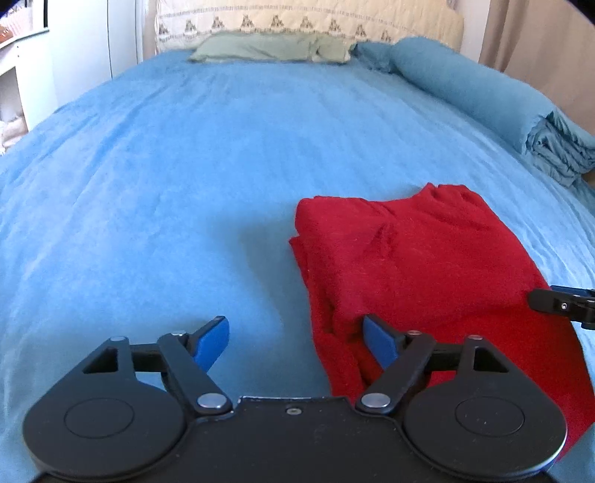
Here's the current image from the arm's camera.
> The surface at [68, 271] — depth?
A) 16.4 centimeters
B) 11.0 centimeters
A
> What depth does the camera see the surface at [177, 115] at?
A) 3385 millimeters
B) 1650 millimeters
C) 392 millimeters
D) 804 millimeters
C
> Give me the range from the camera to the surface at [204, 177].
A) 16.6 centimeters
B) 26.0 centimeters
B
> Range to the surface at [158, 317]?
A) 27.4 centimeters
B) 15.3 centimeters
B
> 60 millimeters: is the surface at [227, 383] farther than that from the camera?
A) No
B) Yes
B
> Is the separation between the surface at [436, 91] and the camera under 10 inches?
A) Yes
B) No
B
